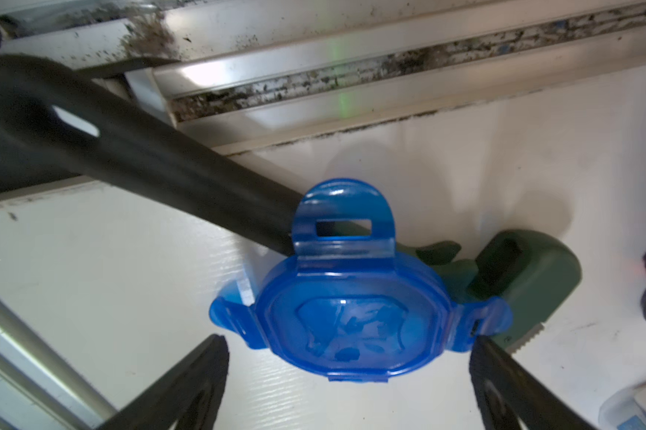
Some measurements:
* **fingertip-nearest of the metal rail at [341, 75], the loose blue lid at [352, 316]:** the loose blue lid
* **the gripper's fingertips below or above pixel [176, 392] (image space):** above
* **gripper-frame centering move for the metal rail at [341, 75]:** left: 3 mm / up: 88 mm
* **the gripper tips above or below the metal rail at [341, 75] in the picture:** below
